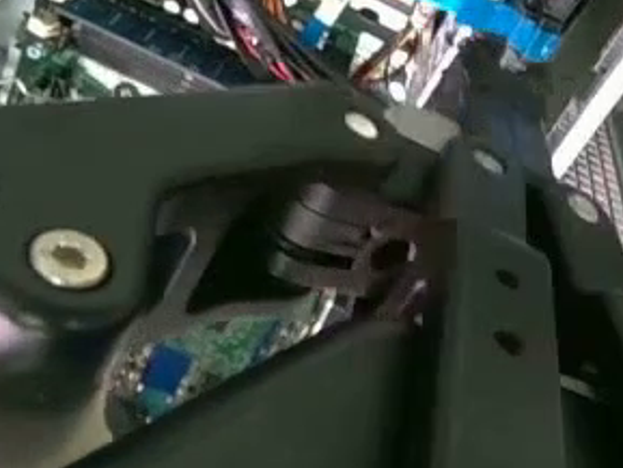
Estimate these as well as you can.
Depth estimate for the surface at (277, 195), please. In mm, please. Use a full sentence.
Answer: Along the camera's viewing axis, the surface at (277, 195) is 106 millimeters out.
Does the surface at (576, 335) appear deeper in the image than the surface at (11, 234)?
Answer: Yes.
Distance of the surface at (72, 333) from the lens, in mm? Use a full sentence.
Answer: The picture puts the surface at (72, 333) at a depth of 70 millimeters.
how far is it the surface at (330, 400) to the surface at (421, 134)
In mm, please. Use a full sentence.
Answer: distance from the surface at (330, 400) to the surface at (421, 134) is roughly 54 millimeters
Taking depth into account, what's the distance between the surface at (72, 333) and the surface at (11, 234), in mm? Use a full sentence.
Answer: From the surface at (72, 333) to the surface at (11, 234) it is 10 millimeters.
